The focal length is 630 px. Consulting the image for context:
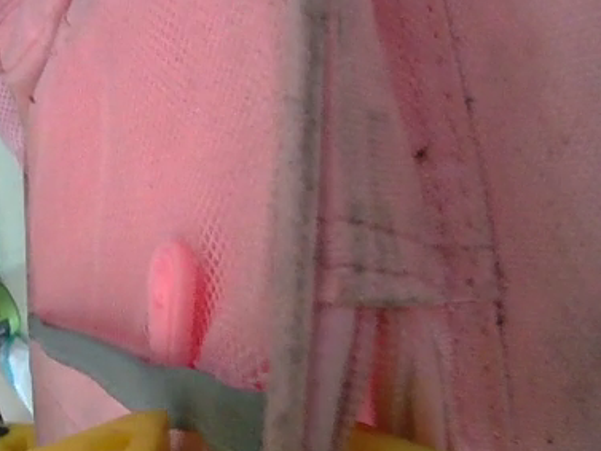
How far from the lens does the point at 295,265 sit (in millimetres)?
78

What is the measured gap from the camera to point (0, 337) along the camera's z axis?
0.539 metres

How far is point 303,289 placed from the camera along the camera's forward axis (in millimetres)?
77

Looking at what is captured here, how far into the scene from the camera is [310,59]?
8.1 centimetres

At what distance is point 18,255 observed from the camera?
0.495 metres

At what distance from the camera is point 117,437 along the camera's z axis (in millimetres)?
81
